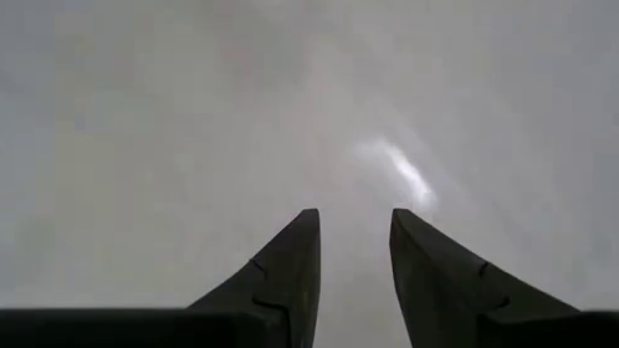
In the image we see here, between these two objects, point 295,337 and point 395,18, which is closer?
point 295,337

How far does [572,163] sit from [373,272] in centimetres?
14.1

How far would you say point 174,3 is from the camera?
1.095 feet

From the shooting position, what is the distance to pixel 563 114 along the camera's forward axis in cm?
25.3

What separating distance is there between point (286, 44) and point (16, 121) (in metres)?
0.229

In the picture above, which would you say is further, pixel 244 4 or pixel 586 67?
pixel 244 4

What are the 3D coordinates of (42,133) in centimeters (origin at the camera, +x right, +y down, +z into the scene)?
(-21.2, -3.2, 31.9)

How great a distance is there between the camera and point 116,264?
278mm

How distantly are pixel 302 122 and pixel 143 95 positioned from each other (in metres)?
0.131

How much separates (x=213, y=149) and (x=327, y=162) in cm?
8.4

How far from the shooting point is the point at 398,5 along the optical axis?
0.296 meters

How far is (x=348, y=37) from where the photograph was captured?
29.6cm

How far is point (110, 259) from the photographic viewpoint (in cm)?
28.0

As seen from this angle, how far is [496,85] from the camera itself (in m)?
0.266

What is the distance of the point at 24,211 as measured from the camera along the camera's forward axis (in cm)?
30.2

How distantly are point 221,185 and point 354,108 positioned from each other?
107 millimetres

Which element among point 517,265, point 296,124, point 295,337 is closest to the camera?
point 295,337

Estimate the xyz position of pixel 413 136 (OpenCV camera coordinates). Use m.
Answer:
(0.070, -0.026, 0.266)

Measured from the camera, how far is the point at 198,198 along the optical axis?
0.281 meters

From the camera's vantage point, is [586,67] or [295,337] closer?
[295,337]

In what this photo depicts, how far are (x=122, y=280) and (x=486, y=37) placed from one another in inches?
11.91

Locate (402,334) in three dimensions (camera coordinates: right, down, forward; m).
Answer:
(0.054, 0.094, 0.235)

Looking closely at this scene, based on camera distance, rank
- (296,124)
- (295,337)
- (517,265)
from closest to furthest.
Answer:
(295,337)
(517,265)
(296,124)
